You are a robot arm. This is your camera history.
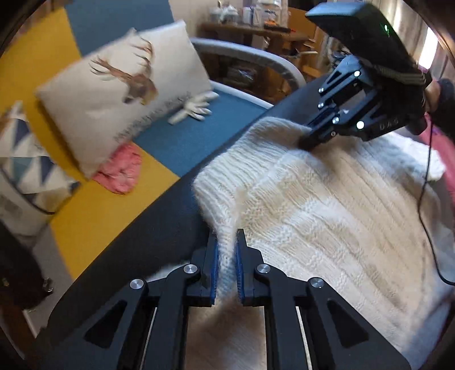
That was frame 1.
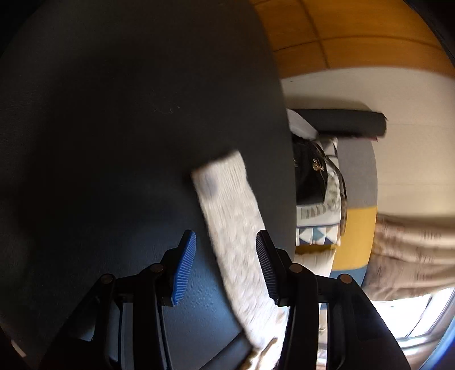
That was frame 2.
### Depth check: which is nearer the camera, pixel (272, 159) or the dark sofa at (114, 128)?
The dark sofa at (114, 128)

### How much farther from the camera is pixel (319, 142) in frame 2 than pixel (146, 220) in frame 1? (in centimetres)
58.6cm

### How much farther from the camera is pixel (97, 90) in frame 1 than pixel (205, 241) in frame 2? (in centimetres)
9.0cm

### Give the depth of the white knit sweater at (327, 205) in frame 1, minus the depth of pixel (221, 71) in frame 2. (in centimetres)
-8.2cm

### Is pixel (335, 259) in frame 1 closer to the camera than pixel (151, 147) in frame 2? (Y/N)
Y

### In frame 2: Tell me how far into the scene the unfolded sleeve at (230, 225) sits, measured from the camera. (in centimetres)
About 21.5cm

